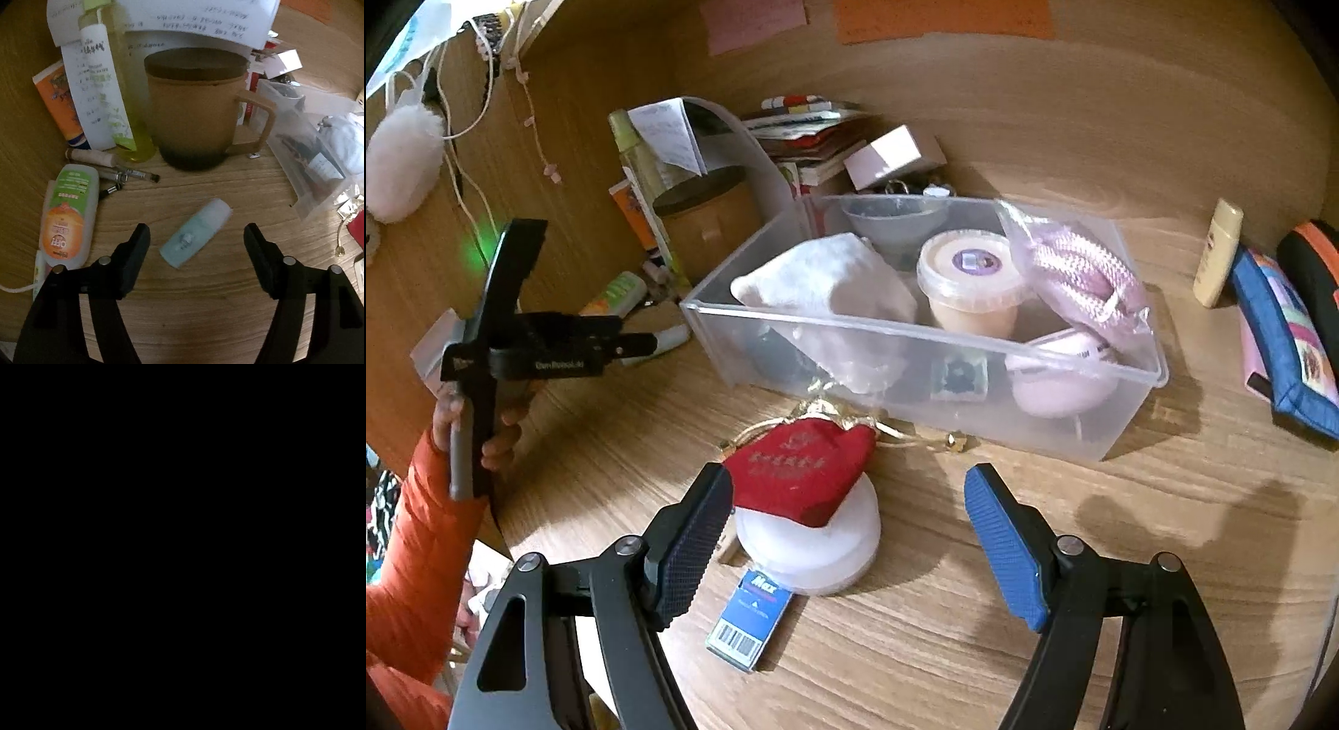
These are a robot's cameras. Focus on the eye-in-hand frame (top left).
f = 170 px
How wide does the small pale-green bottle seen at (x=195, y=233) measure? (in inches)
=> approx. 1.0 inches
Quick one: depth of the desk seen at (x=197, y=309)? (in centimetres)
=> approx. 10.9 centimetres
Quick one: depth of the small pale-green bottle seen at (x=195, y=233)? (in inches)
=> approx. 5.3 inches
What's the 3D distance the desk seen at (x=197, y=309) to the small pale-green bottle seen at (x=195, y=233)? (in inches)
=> approx. 2.5 inches
